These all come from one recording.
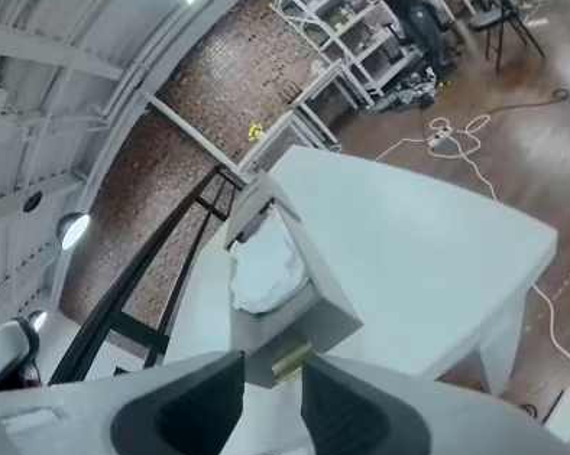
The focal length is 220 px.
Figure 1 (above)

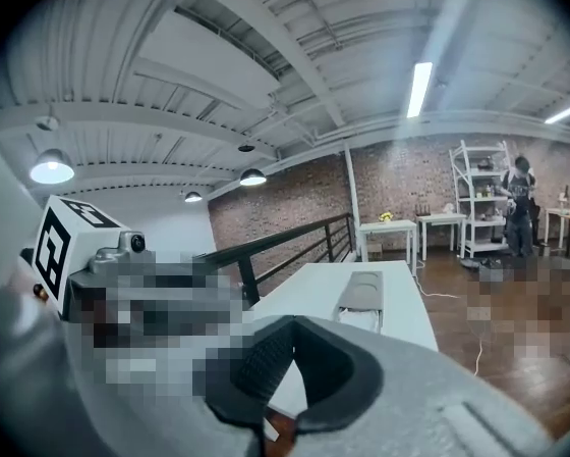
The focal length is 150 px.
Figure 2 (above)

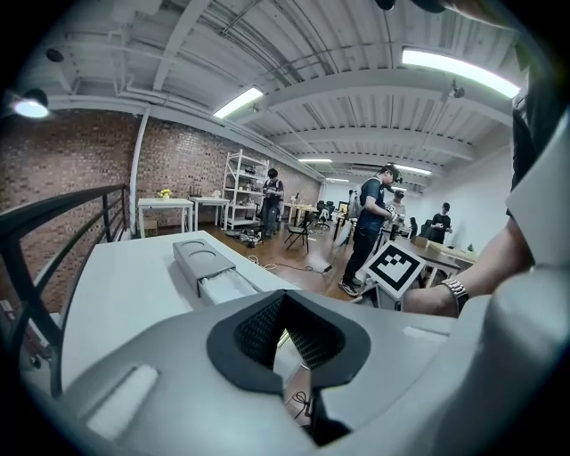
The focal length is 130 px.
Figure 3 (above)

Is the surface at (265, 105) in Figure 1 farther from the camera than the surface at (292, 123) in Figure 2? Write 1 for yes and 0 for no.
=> 1
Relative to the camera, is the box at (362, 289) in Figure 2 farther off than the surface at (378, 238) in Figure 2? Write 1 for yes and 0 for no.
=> 0
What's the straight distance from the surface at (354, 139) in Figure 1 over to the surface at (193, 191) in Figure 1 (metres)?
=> approximately 1.77 m
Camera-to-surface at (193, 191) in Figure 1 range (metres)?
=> approximately 1.71 m
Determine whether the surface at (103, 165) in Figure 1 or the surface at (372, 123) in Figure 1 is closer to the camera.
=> the surface at (372, 123) in Figure 1
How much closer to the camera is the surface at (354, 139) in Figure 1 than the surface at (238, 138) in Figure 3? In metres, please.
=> 0.72 m
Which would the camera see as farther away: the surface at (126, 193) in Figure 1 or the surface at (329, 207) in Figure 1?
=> the surface at (126, 193) in Figure 1
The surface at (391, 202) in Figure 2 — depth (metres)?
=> approximately 2.54 m
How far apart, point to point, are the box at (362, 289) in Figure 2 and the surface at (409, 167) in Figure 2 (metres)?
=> approximately 3.06 m
